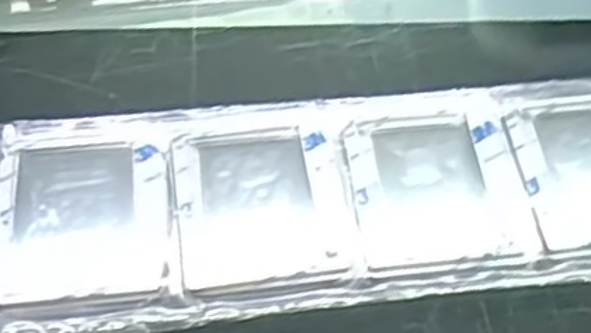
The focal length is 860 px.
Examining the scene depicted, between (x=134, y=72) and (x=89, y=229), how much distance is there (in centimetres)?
7.7

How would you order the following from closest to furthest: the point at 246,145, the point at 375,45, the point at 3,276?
the point at 3,276 → the point at 246,145 → the point at 375,45

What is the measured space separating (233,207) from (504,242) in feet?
0.33

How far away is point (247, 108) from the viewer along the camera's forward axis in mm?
345

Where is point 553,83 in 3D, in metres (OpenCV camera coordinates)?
(0.107, -0.034, 0.356)

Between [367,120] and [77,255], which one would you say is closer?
[77,255]

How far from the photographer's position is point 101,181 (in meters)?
0.33

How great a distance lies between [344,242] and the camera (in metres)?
0.31

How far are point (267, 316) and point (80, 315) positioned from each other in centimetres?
6.4

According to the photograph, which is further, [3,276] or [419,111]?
[419,111]

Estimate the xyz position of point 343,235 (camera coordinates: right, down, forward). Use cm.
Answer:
(1.7, 2.5, 31.5)

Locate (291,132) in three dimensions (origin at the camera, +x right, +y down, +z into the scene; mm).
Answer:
(-2, -13, 339)

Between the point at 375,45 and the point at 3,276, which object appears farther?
the point at 375,45

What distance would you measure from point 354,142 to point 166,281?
0.09 meters

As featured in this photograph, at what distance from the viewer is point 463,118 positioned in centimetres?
34.4

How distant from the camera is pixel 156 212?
12.65 inches

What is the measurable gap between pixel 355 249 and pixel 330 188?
0.088ft

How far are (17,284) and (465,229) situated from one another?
16.2 cm

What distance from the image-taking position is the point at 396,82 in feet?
1.21

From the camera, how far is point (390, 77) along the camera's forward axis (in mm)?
369

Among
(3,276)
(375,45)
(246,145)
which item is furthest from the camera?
(375,45)

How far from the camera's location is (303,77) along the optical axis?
363 millimetres

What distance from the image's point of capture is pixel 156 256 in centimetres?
31.1
